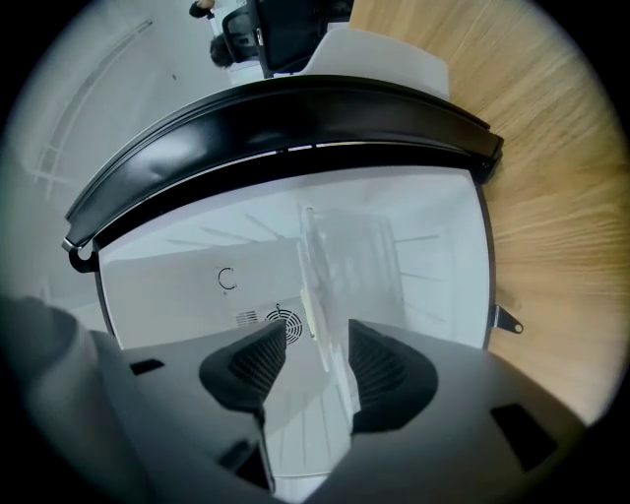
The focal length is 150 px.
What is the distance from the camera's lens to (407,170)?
0.310 ft

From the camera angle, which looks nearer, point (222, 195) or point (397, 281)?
point (222, 195)

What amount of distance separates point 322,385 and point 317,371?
51 millimetres

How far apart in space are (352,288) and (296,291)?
110mm

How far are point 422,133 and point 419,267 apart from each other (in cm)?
19.5

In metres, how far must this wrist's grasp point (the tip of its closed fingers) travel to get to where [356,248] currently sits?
0.19

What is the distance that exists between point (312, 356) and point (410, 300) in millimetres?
235

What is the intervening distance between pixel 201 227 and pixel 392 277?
30.3 cm

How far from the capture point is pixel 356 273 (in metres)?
0.28

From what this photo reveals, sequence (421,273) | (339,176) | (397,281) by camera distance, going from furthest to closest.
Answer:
(397,281)
(421,273)
(339,176)

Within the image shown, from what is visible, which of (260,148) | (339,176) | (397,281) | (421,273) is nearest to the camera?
(260,148)

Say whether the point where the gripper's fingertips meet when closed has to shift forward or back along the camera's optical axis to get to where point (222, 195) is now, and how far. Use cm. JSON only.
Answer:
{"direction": "back", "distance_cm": 2.4}

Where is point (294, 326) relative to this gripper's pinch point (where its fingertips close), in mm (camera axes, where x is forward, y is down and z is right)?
(176, 104, -34)

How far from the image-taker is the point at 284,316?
0.28m

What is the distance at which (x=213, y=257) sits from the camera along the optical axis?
0.27m

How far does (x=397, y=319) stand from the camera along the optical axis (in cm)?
27.2

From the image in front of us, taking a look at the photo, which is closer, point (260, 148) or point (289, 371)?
point (260, 148)

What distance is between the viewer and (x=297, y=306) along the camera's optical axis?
11.22 inches

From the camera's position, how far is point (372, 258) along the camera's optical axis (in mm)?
274

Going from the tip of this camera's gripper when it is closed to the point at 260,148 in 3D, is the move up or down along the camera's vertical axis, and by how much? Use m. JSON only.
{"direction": "up", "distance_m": 0.104}

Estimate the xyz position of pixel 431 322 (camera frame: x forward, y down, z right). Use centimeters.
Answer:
(18.8, 11.7, 18.8)

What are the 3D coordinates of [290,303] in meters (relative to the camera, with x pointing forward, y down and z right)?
(0.283, 0.107, -0.048)

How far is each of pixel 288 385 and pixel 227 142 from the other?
0.43 meters

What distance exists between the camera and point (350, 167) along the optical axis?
0.09 m

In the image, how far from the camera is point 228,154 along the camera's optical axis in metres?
0.06

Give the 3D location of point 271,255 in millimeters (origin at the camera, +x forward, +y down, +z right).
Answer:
(281, 11, -85)

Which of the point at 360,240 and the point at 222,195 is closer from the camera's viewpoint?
the point at 222,195
